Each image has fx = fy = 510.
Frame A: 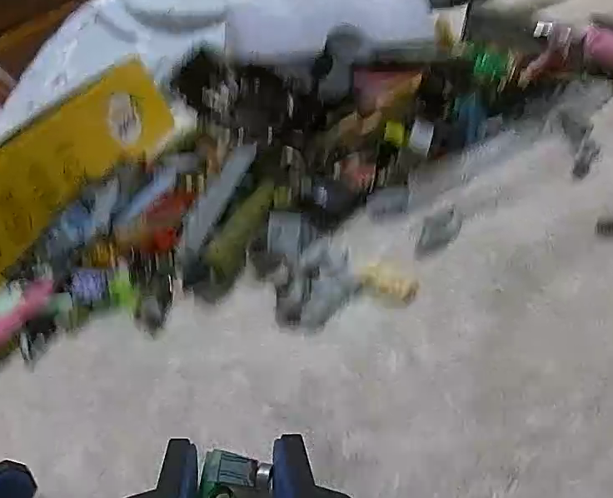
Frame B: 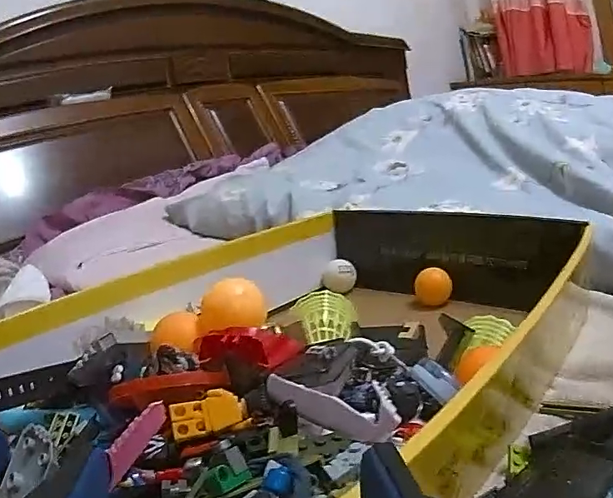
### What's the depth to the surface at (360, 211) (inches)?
23.8 inches

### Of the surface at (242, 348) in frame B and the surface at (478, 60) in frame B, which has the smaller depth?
the surface at (242, 348) in frame B

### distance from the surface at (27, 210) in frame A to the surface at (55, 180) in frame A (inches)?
1.6 inches

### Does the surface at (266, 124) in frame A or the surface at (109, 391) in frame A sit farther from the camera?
the surface at (266, 124) in frame A

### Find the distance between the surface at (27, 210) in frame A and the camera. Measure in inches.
14.0 inches

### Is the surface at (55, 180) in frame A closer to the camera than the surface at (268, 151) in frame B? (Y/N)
Y

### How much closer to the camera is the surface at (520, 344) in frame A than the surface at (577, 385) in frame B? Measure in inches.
8.2 inches

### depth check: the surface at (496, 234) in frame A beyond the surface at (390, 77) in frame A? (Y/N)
N

